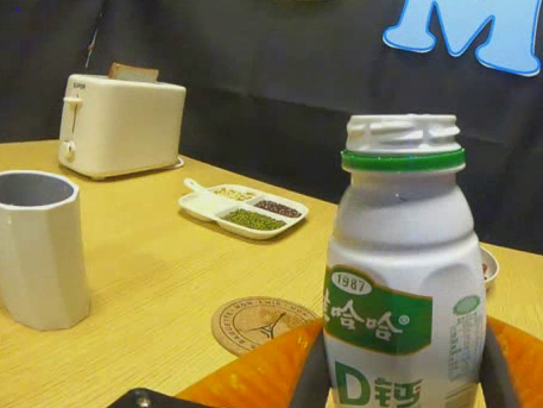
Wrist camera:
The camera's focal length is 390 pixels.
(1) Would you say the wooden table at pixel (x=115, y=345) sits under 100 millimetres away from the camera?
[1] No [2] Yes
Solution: 1
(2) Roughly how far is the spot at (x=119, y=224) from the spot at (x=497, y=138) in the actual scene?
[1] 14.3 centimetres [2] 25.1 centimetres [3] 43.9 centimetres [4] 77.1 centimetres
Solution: 4
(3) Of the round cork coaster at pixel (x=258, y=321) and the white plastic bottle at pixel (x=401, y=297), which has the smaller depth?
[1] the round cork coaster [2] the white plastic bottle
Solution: 2
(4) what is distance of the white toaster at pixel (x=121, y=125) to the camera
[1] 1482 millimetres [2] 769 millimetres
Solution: 2
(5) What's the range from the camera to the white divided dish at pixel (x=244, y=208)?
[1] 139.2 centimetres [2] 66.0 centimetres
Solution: 2
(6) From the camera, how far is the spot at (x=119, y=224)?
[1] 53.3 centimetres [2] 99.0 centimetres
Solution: 1
